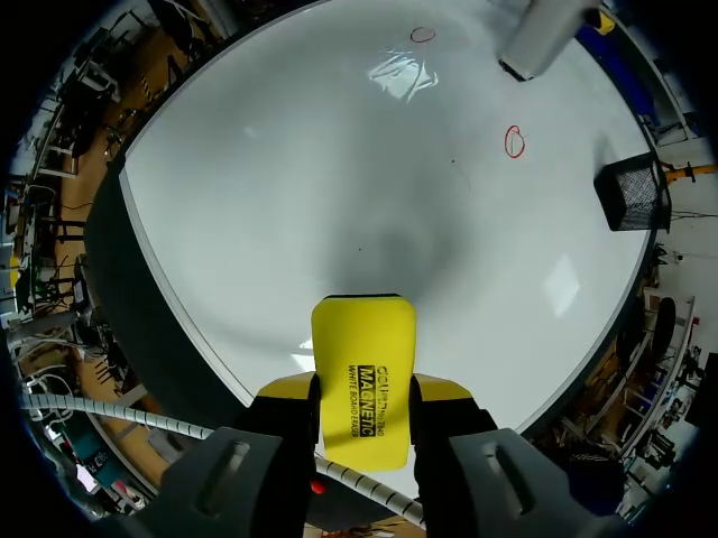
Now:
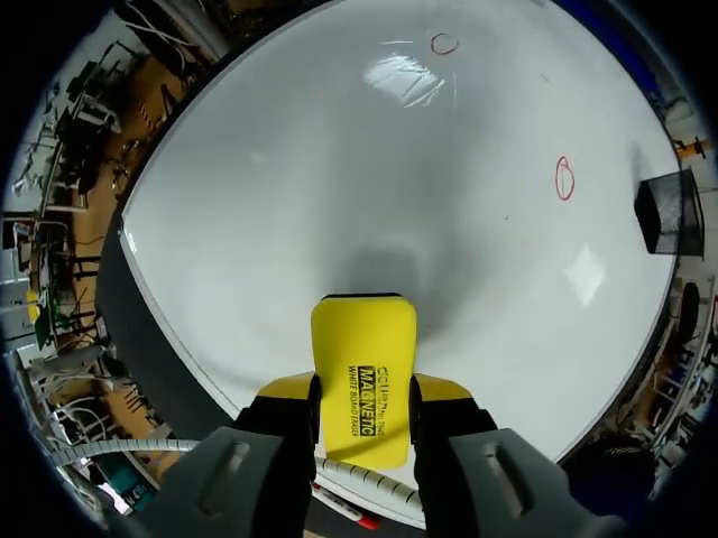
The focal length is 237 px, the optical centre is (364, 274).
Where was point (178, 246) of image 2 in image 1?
[175, 172]
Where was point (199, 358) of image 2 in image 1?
[171, 273]
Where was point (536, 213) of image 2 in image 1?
[482, 162]
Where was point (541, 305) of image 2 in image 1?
[487, 240]
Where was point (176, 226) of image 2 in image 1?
[176, 157]
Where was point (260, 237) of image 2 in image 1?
[246, 161]
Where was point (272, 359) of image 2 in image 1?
[236, 266]
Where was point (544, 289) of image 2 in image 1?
[490, 227]
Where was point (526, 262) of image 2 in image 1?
[470, 199]
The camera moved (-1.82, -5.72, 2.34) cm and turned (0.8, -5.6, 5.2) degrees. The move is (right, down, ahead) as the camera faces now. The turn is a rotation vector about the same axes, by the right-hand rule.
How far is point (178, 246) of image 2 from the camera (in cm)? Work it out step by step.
In image 1: (175, 172)
Lens distortion: too large to triangulate
Depth ≈ 15.8 cm
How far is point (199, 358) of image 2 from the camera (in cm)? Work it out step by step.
In image 1: (171, 273)
Lens distortion: too large to triangulate
Depth ≈ 16.4 cm
